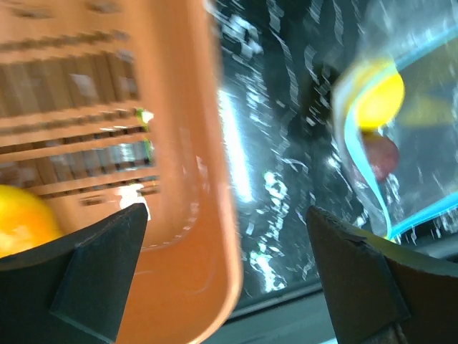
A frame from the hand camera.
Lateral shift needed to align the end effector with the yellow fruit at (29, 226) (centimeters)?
Approximately 19.8 cm left.
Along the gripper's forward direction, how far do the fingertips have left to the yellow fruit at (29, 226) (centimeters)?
5.6 cm from the fingertips.
